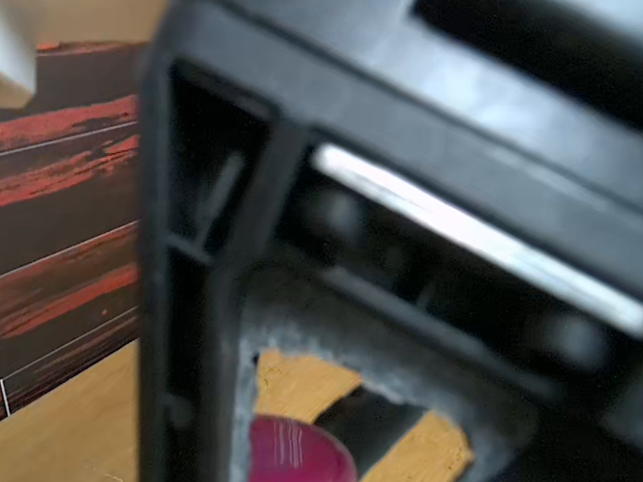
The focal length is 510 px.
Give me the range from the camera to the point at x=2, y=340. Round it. 47 centimeters
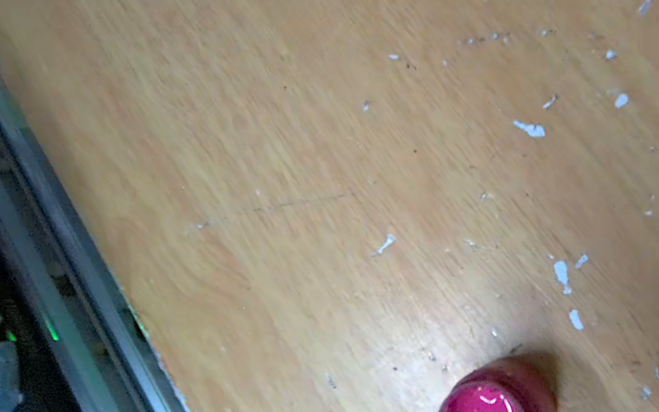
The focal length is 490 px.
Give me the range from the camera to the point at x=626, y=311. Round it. 14 centimeters
